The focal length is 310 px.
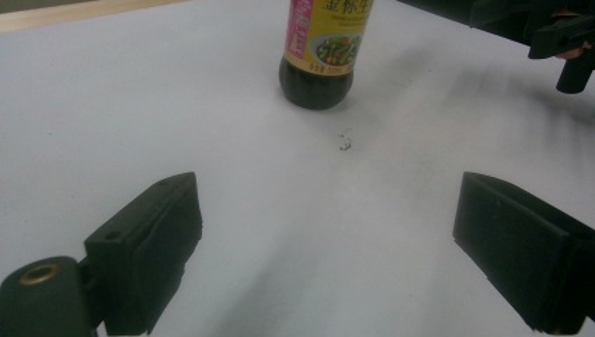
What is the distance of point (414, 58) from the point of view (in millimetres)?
385

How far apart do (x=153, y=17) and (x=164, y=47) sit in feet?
0.244

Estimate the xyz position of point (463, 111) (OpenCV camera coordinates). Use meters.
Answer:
(0.170, -0.058, 0.310)

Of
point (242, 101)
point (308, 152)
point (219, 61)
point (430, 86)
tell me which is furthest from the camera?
point (430, 86)

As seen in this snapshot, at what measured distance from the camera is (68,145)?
0.201 meters

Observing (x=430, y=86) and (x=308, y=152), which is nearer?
(x=308, y=152)

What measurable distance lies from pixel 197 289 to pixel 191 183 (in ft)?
0.282

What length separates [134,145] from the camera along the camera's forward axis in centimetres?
20.9

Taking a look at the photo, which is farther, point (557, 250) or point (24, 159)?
point (24, 159)

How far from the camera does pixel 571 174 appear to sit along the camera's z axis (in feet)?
0.864

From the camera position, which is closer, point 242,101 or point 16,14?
point 242,101

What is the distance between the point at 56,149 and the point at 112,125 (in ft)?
0.122

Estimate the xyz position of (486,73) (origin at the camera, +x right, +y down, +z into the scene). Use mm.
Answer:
(241, -121, 386)

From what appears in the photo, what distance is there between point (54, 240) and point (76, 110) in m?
0.114

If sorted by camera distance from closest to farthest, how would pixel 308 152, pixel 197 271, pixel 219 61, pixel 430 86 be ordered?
pixel 197 271 < pixel 308 152 < pixel 219 61 < pixel 430 86

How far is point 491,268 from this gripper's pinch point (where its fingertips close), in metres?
0.057

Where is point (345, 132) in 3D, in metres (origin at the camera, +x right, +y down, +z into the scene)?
(0.040, -0.030, 0.255)

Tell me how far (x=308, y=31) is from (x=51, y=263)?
20.7cm

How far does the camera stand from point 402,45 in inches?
16.05

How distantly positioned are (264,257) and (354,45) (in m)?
0.168

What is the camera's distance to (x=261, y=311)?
14.6 cm

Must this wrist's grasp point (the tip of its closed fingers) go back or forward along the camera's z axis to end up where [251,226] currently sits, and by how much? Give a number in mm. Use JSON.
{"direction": "forward", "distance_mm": 65}

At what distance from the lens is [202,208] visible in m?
0.182

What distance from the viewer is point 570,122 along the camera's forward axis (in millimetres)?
330

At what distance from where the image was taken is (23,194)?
0.170 meters

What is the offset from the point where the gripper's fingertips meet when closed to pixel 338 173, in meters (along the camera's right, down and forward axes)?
(0.020, -0.004, 0.106)

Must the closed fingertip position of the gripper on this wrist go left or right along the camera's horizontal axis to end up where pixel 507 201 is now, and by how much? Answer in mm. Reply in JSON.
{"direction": "right", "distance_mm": 42}
